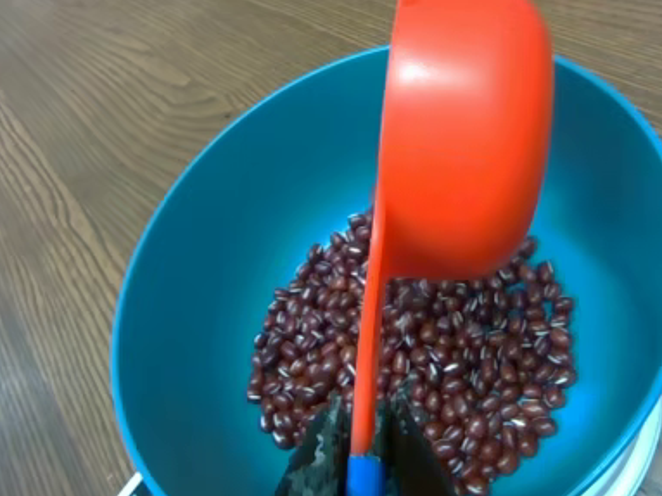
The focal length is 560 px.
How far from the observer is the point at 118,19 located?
21.98 inches

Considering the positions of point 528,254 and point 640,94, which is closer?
point 528,254

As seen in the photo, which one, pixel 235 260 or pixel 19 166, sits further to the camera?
pixel 19 166

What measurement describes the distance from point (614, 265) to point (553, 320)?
2.7 centimetres

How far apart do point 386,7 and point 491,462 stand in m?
0.332

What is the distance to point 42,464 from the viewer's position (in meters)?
0.298

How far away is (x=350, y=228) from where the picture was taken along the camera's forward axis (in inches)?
9.47

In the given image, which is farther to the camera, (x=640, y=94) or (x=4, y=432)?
(x=4, y=432)

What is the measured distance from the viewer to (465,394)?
0.593 ft

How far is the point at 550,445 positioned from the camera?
6.53 inches

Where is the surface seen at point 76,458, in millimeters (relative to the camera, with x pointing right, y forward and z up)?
(-124, 291, -104)

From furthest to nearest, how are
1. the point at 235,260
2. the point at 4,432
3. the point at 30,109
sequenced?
the point at 30,109 → the point at 4,432 → the point at 235,260

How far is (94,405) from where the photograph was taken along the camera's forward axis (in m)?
0.304

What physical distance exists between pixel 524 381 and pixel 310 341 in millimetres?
78

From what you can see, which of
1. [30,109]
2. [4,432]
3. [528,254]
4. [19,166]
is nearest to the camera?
[528,254]

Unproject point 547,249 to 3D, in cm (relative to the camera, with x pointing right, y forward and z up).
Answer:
(8.0, 20.0, -0.1)

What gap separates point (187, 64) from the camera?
1.508ft

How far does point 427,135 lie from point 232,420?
0.133m

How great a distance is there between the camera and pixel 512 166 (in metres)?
0.095

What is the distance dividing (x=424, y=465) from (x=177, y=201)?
0.511 feet

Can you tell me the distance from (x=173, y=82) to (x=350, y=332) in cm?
32.1

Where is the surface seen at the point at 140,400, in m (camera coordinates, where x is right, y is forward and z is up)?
(-0.054, 0.168, -0.044)

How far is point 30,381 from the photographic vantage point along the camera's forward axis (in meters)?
0.334
